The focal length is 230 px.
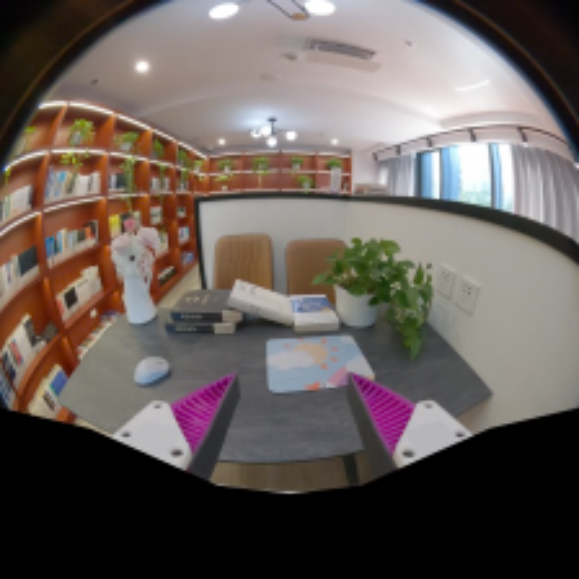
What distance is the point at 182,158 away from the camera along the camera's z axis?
2.90m

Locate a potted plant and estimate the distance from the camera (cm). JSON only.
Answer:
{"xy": [383, 280], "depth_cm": 58.7}

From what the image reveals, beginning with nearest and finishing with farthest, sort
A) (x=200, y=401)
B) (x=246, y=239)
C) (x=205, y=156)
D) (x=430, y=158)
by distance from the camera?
1. (x=200, y=401)
2. (x=246, y=239)
3. (x=430, y=158)
4. (x=205, y=156)

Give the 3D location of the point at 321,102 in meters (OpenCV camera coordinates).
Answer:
(0.347, -2.053, 1.817)

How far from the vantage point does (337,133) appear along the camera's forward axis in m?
3.02

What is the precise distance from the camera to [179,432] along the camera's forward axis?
2.90 inches

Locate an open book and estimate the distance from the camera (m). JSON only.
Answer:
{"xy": [283, 303], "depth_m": 0.763}

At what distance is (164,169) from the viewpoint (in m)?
2.44

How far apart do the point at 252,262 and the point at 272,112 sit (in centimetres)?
213.6

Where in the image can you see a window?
(469,171)

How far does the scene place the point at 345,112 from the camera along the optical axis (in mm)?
2055

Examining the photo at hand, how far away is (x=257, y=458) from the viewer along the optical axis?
11.91 inches

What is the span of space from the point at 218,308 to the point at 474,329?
0.78 metres

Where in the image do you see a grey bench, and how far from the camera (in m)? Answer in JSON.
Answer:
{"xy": [389, 376], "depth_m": 0.489}

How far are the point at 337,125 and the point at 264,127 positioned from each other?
1.14 m

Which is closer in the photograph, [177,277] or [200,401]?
[200,401]

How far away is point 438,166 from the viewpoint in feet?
8.27

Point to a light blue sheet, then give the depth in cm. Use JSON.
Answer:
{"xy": [314, 363], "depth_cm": 54.8}

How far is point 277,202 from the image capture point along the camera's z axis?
1565 mm

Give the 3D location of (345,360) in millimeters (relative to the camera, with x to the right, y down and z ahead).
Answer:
(142, 186, 554)

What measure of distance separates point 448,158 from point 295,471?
12.731 feet

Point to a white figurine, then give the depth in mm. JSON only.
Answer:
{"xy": [138, 270], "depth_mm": 597}

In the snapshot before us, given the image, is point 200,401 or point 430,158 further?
point 430,158
